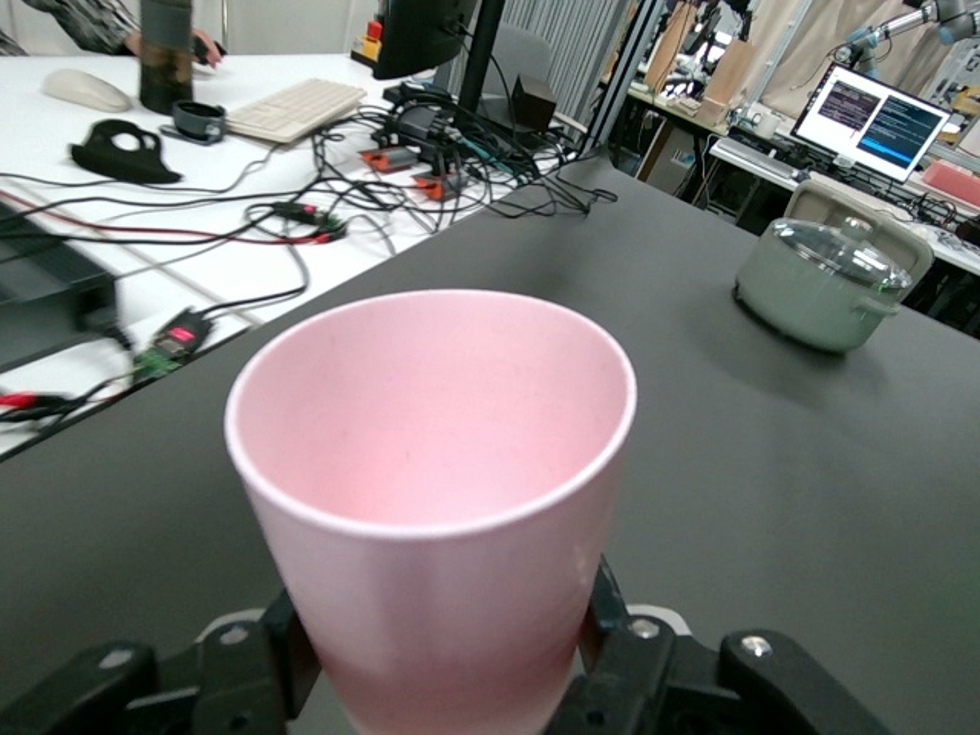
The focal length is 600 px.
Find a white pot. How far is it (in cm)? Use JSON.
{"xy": [824, 287], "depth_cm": 92.1}
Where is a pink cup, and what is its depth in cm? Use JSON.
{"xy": [426, 440], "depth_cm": 15.0}
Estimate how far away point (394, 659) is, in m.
0.095
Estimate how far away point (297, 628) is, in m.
0.127
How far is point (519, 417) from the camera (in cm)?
14.0
